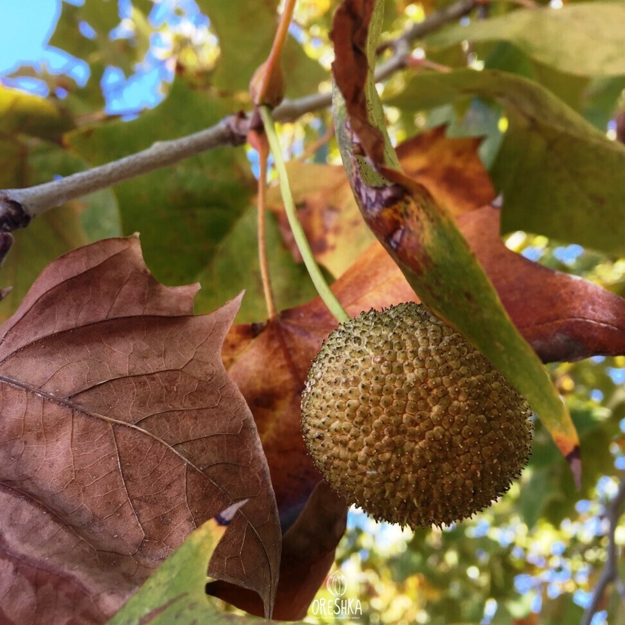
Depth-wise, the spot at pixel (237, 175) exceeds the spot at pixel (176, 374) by 77 mm.
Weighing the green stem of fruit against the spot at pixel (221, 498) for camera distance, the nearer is the spot at pixel (221, 498).
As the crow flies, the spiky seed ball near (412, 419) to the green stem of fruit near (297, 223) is 35 mm.
